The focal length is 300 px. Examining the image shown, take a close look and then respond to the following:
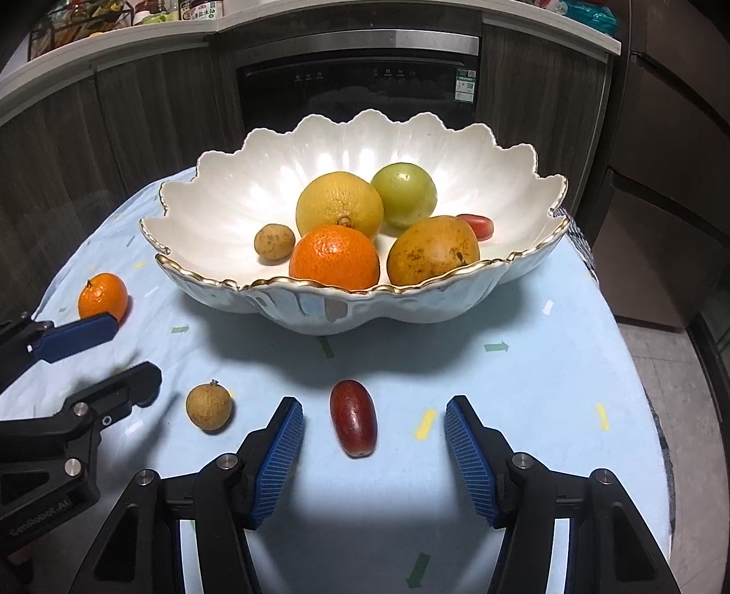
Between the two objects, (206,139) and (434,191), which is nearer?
(434,191)

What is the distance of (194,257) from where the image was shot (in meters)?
0.17

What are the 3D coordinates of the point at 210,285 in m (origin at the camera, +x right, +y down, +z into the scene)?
(-0.061, -0.005, 0.108)

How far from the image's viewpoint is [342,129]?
289 mm

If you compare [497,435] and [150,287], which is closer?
[497,435]

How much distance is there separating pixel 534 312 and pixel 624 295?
867mm

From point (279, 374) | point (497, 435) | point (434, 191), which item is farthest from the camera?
point (434, 191)

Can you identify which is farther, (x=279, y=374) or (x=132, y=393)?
(x=279, y=374)

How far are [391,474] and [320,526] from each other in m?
0.04

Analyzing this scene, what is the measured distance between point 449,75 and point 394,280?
650 millimetres

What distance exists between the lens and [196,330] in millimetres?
168

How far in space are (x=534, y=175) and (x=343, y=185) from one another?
0.454ft

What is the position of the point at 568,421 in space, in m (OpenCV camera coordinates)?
(0.098, 0.058, 0.111)

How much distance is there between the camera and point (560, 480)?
0.06 m

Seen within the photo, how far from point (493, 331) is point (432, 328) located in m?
0.04

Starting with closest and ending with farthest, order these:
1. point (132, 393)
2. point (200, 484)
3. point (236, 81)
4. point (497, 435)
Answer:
point (200, 484) < point (497, 435) < point (132, 393) < point (236, 81)

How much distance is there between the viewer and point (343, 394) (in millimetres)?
119

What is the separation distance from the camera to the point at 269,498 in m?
0.07

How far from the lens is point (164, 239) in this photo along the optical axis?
0.14 m

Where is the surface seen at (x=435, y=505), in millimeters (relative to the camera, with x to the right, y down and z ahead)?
(27, 81, 94)

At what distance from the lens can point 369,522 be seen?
91 mm

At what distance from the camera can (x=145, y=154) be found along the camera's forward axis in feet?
1.41

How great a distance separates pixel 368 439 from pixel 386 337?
0.197ft
